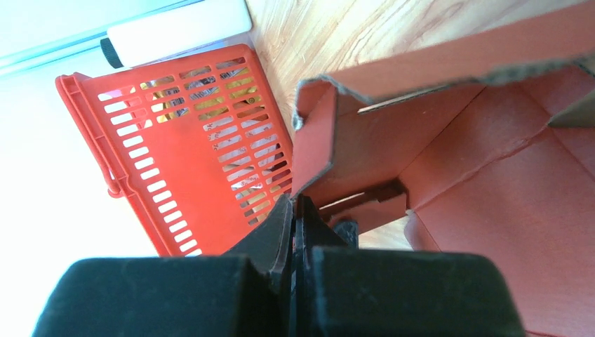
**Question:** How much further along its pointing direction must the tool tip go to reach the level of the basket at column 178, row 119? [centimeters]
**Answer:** 21.9 cm

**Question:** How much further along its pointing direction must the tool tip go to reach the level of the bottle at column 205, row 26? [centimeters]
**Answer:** 27.8 cm

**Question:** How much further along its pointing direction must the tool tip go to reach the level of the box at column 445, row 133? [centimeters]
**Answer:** 2.4 cm

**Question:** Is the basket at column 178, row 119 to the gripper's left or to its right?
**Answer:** Left

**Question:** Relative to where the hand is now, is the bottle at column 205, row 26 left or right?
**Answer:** Left

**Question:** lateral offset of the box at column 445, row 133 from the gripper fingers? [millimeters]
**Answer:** 79 mm right

